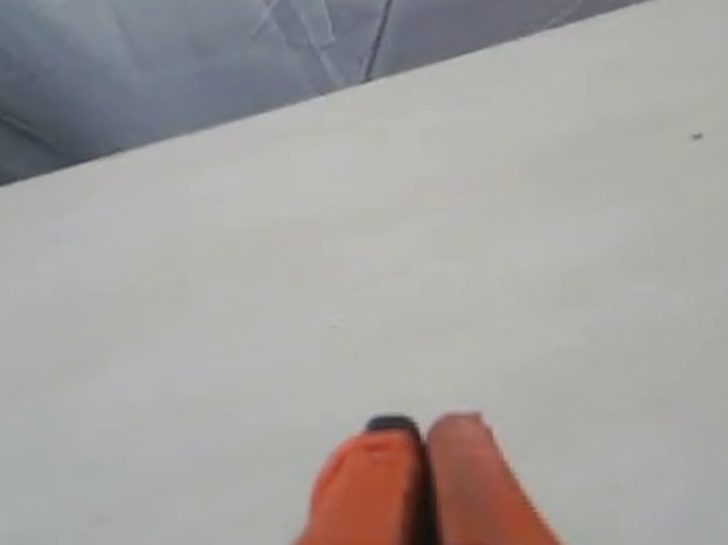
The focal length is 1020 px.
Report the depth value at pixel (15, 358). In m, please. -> Estimated at 0.513 m.
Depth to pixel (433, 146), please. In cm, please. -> It's roughly 60.3 cm from the lens.
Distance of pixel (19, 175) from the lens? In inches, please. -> The camera is 37.8 in from pixel (19, 175).
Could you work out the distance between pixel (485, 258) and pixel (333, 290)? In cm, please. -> I get 7.5 cm.
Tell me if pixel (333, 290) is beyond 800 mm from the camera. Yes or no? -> No
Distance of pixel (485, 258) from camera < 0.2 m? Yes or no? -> No
